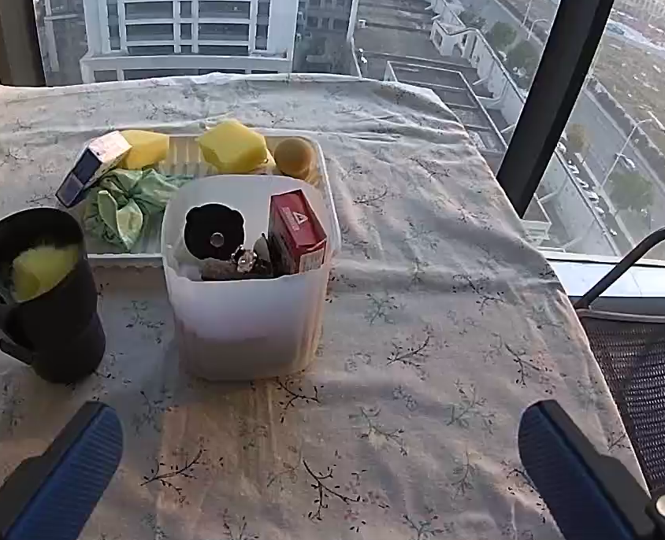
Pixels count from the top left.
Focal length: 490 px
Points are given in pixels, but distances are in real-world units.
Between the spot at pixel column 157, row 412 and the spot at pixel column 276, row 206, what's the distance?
17.4 centimetres
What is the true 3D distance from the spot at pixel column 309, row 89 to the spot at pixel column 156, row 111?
23.0 centimetres
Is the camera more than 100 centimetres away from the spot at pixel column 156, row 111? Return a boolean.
false
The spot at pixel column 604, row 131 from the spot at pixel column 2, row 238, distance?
126.1 centimetres
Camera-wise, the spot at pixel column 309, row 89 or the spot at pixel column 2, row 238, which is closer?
the spot at pixel column 2, row 238
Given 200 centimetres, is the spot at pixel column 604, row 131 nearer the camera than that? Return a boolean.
true
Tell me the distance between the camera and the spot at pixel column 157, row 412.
32.8 centimetres
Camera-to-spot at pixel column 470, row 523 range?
30.2 centimetres
